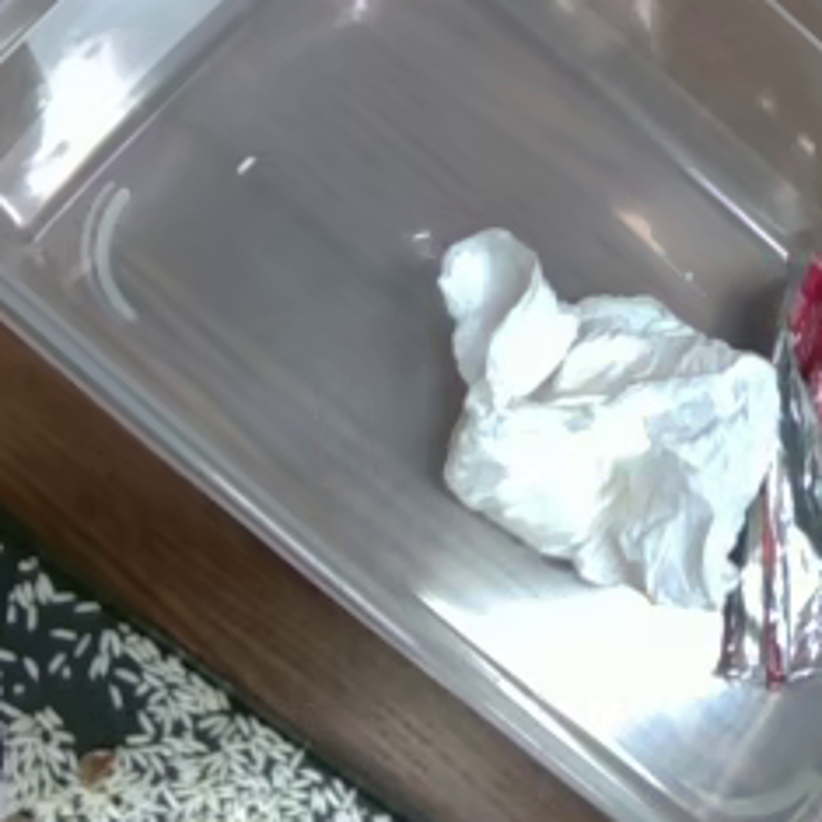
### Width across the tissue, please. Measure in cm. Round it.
Approx. 9cm

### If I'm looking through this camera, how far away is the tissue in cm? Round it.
Approx. 32cm

